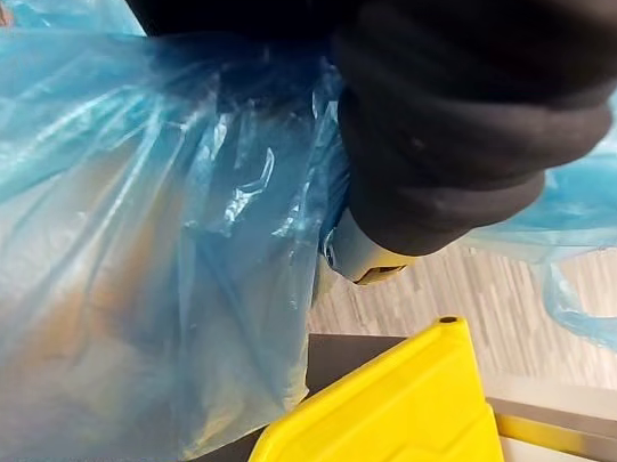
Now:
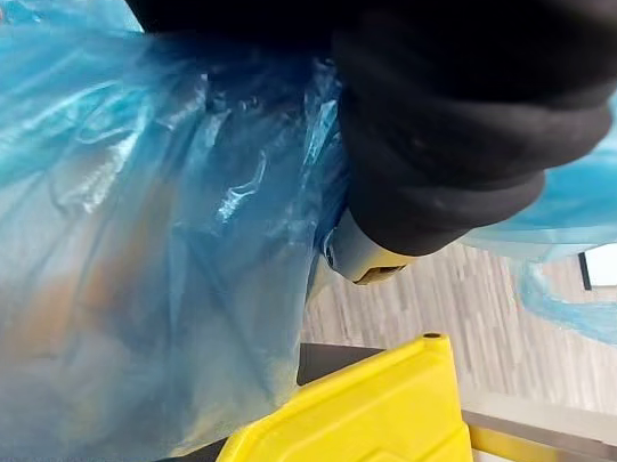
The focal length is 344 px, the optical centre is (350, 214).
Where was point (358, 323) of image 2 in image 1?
[372, 309]
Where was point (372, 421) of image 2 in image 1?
[397, 419]
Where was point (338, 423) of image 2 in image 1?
[364, 426]
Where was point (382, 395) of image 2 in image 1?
[405, 393]
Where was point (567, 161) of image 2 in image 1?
on the gripper
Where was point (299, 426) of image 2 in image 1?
[326, 433]
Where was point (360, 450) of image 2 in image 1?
[387, 448]
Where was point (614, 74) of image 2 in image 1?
on the gripper
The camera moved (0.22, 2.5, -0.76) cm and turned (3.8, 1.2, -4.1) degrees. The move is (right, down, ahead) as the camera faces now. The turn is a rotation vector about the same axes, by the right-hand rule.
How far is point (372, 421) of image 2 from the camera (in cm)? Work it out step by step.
Same point in image 1: (397, 419)
Lens distortion: small
With the camera's turn undone = (397, 419) rotated by (-3.8, -1.2, 4.1) degrees = (375, 453)
Disparity in y = 453 - 421 = 32 px
Pixels from centre = 453 - 214 = 239 px
Depth = (focal length × move down - pixels from centre × move ahead) / disparity = (344 × 2.5 - 239 × (-0.76)) / 32 = (860 - (-181.64)) / 32 = 1041.64 / 32 = 32.6 cm
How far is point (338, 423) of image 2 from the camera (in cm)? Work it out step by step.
Same point in image 1: (364, 426)
Lens distortion: small
With the camera's turn undone = (364, 426) rotated by (-3.8, -1.2, 4.1) degrees = (341, 459)
Disparity in y = 459 - 423 = 36 px
Pixels from centre = 459 - 214 = 245 px
Depth = (focal length × move down - pixels from centre × move ahead) / disparity = (344 × 2.5 - 245 × (-0.76)) / 36 = (860 - (-186.2)) / 36 = 1046.2 / 36 = 29.1 cm
